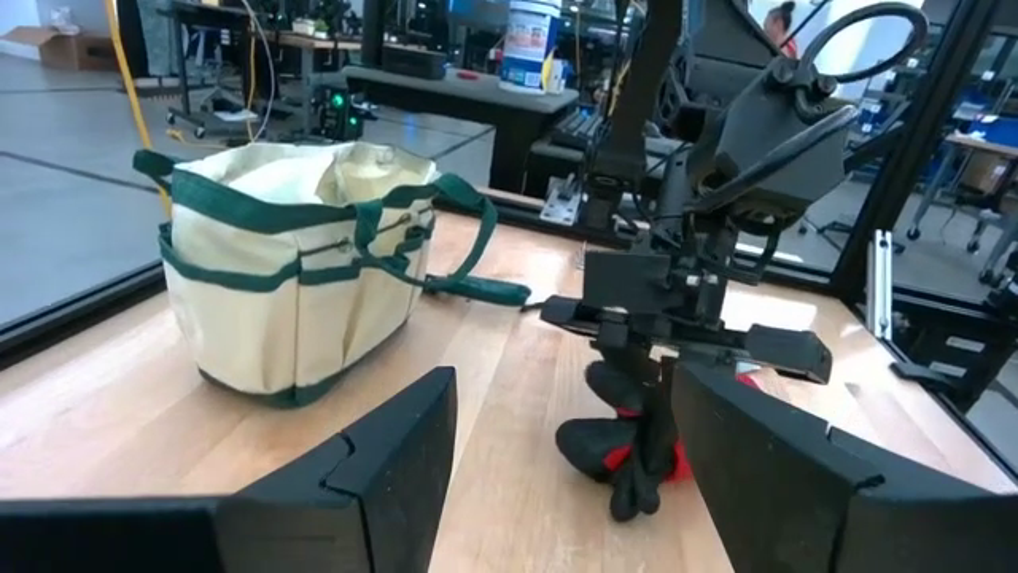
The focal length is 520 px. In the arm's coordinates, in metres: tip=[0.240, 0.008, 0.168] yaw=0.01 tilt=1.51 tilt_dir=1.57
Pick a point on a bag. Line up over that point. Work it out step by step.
Bag: at (287, 253)
Going straight down, the gripper lands: below the picture
Offset right in the picture ≈ -0.130 m
Offset up in the picture ≈ 0.181 m
Picture right, in the arm's axes = (cos(yaw), sin(yaw)) = (cos(0.01), sin(0.01)) = (1.000, 0.010)
Picture up, in the arm's axes = (-sin(yaw), cos(yaw)) = (-0.010, 1.000)
Move = offset right × picture right + offset up × picture up = -0.130 × (1.000, 0.010) + 0.181 × (-0.010, 1.000) = (-0.132, 0.180) m
New position = tip + move = (0.240, 0.008) + (-0.132, 0.180) = (0.108, 0.188) m
Length of the move = √((-0.132)² + 0.180²) = 0.223 m
Lined up before the move (within 0.02 m)? 0.223 ≥ 0.02, so no
